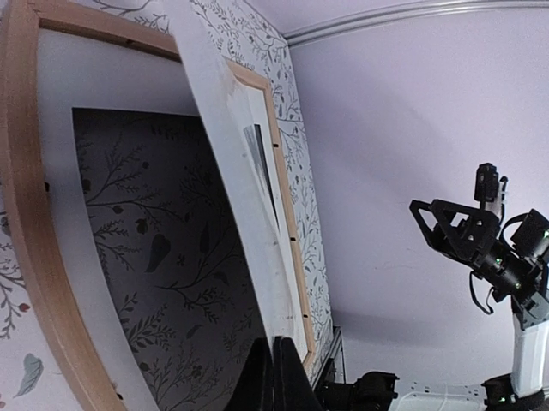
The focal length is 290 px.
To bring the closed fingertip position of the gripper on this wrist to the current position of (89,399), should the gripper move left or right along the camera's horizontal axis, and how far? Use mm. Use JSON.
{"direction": "left", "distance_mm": 98}

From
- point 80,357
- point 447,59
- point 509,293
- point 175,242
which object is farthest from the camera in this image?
point 447,59

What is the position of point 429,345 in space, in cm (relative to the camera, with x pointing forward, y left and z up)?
(60.5, -39.9, -36.5)

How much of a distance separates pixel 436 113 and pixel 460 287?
0.399 m

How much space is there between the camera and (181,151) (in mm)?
250

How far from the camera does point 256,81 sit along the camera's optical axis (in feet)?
1.162

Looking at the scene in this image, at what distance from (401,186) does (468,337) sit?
16.86 inches

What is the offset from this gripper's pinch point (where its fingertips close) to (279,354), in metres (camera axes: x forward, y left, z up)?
(-0.016, -0.002, 0.007)

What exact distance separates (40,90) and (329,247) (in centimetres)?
64.8

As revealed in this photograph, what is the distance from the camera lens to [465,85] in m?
0.507

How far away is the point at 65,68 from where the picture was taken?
0.420 feet

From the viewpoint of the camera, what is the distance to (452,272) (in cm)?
56.9

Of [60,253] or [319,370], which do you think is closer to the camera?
[60,253]

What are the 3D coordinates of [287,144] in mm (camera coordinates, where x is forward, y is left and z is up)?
(503, -28, 100)

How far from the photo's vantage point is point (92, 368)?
0.118 meters

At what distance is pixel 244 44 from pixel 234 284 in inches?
13.22

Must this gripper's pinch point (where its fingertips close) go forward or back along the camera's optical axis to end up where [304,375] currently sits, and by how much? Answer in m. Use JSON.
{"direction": "back", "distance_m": 0.026}

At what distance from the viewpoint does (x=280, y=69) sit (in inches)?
20.47

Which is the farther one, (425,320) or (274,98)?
(425,320)

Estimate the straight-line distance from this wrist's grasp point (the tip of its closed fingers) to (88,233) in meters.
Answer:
0.117

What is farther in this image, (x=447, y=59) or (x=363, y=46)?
(x=363, y=46)

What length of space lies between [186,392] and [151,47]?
28.2 centimetres

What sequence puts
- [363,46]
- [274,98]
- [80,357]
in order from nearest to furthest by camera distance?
1. [80,357]
2. [274,98]
3. [363,46]

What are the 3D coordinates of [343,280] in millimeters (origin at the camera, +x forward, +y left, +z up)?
(678, -174, -192)

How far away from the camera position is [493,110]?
0.488m

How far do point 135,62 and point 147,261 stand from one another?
14.8 cm

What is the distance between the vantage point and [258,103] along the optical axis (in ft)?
1.206
